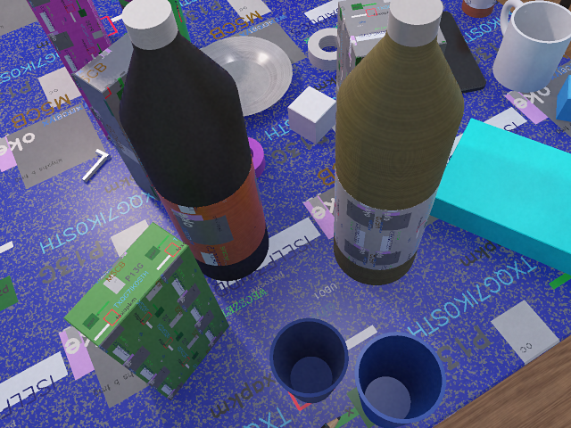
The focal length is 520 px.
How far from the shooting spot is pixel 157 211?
0.611 meters

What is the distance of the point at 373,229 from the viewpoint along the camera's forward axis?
0.445 m

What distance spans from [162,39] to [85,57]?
0.289 m

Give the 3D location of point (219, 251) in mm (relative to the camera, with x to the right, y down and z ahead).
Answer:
(-63, 35, 498)

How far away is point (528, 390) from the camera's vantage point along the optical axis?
48.89 inches

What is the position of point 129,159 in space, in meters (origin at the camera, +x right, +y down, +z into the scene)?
(-0.167, -0.059, 0.564)

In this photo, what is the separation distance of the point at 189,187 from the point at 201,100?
0.255ft

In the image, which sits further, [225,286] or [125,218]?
[125,218]

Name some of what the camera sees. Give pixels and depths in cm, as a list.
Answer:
- bottle [193,143]: 36.0 cm
- box [153,311]: 38.2 cm
- hex key [96,165]: 64.3 cm

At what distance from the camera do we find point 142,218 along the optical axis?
0.608 m

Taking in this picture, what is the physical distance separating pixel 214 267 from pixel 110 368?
0.470ft

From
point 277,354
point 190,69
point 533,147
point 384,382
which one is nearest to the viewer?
point 190,69

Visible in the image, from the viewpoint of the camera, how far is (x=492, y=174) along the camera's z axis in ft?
1.841

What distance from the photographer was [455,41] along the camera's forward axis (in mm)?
704

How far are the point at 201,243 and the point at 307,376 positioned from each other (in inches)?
6.40

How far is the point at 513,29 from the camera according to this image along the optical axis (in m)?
0.612

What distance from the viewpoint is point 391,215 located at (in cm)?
42.0

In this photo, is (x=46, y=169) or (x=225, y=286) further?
(x=46, y=169)
